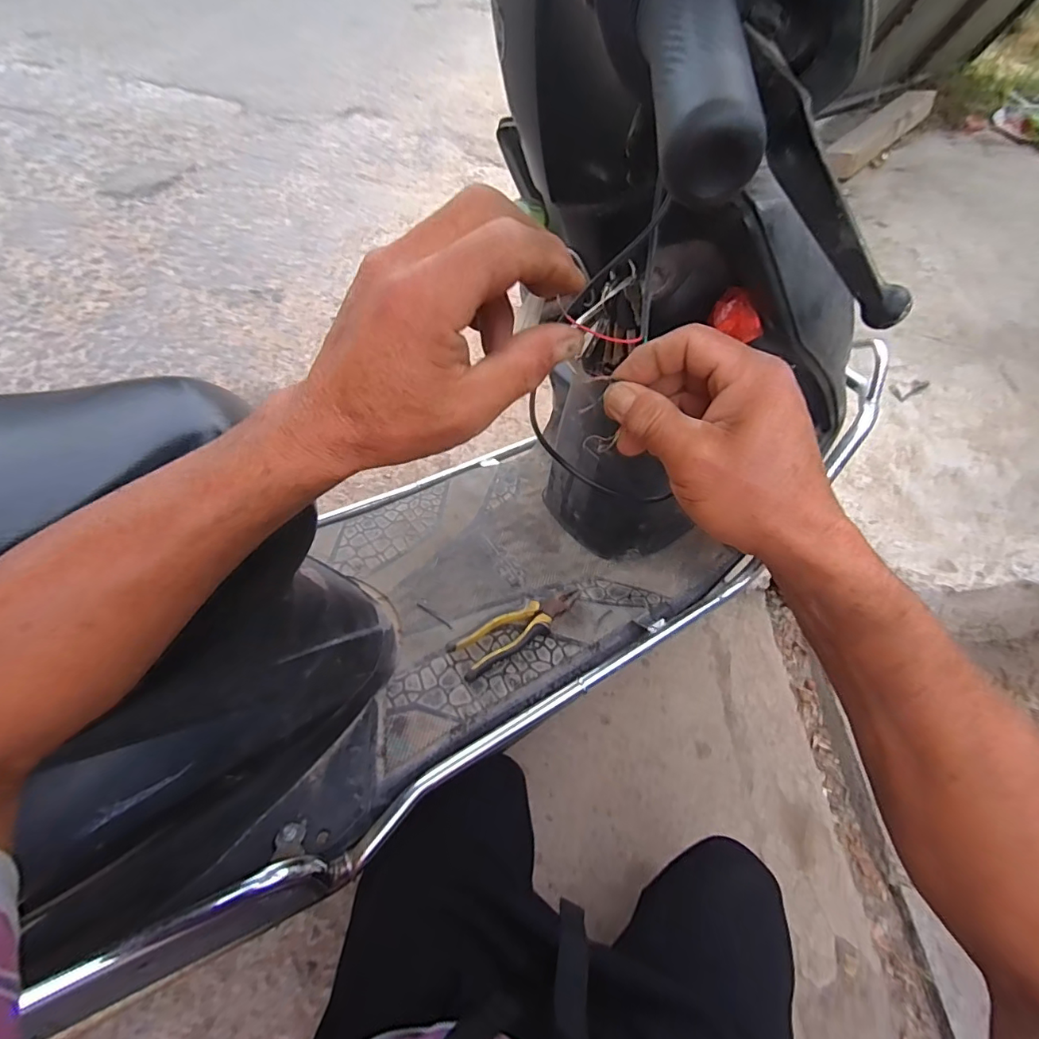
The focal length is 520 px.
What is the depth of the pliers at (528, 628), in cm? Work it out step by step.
Opposite edges: (468, 668), (575, 600)
Real size parallel to the image plane ≈ 16.3 cm
Apparent size = sqrt((575 - 468)^2 + (668 - 600)^2) = 127 px
Distance = focal length * real size / apparent size = 520 * 16.3 / 127 = 66.7 cm
